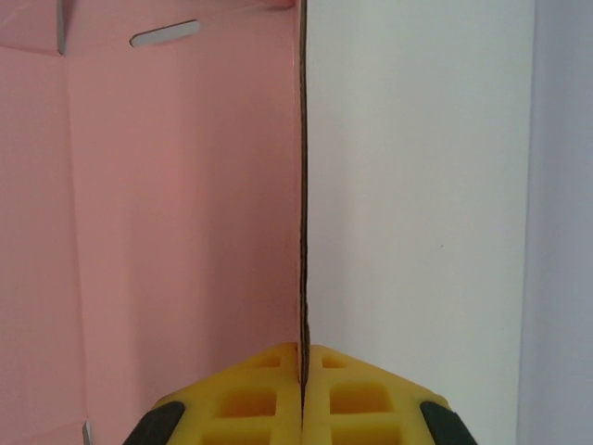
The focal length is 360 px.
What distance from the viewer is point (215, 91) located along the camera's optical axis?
0.533ft

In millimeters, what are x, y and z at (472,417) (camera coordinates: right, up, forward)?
(173, -194, 356)

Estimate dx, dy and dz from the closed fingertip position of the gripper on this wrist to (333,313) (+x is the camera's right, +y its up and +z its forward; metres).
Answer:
(0.022, -0.024, 0.141)

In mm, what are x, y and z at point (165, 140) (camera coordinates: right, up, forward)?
(-56, 34, 151)

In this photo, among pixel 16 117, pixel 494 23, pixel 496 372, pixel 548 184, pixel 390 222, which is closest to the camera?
pixel 16 117

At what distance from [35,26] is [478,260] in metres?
0.36

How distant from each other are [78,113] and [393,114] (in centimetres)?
19.7

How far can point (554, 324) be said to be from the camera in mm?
434

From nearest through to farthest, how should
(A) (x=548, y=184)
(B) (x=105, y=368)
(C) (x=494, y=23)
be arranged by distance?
1. (B) (x=105, y=368)
2. (C) (x=494, y=23)
3. (A) (x=548, y=184)

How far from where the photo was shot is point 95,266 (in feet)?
0.46

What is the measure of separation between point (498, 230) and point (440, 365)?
148 mm

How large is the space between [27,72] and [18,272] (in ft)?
0.23

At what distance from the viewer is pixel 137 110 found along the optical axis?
14.6 cm

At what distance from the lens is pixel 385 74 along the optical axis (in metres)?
0.25

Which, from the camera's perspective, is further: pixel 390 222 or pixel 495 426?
pixel 495 426

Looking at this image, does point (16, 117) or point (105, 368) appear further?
point (105, 368)

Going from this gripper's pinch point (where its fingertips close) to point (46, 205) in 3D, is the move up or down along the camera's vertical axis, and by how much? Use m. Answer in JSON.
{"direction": "up", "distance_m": 0.042}

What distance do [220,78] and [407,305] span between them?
21.3 centimetres

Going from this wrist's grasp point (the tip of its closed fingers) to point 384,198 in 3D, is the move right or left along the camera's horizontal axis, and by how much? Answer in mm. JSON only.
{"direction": "right", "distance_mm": 60}

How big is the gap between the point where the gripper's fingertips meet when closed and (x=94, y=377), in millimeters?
99

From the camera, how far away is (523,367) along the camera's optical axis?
1.485 feet

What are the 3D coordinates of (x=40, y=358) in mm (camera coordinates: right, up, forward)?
(-95, -50, 131)

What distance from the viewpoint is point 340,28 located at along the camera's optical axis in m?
0.22

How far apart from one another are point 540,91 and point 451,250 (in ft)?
0.84

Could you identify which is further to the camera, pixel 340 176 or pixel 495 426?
pixel 495 426

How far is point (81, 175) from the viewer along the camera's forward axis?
0.445 feet

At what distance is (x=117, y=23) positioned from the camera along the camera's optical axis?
143 mm
